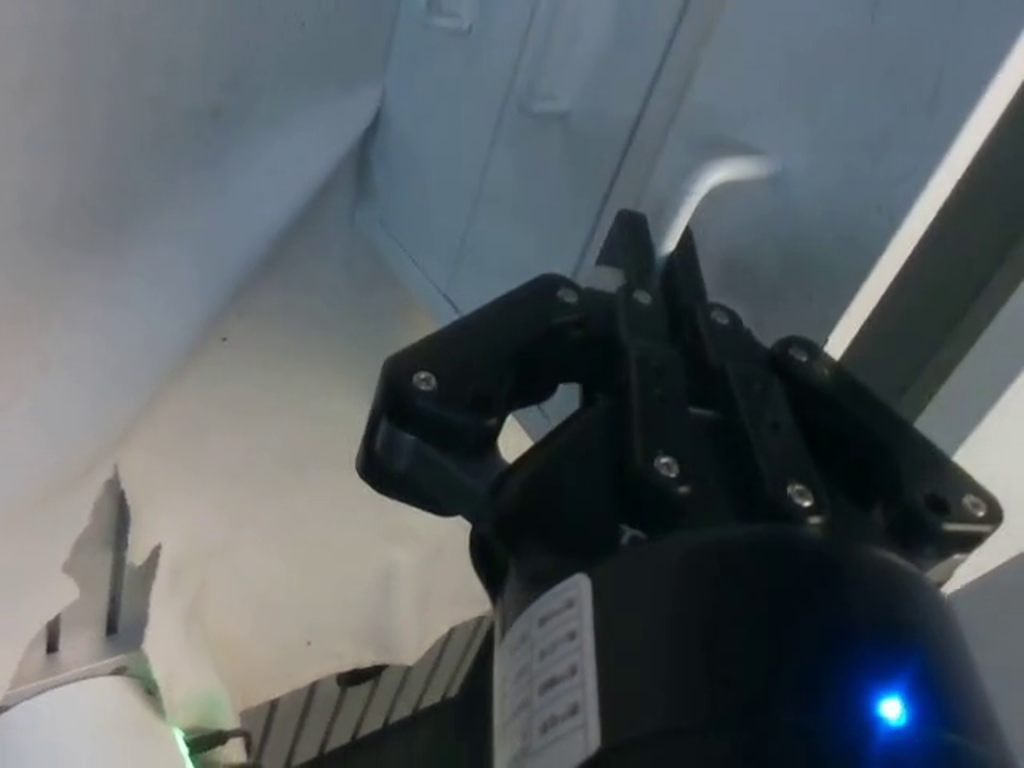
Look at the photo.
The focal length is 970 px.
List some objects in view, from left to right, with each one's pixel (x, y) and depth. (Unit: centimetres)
- gray metal cabinet: [452, 68]; 45.8 cm
- gray metal cabinet: [586, 74]; 38.8 cm

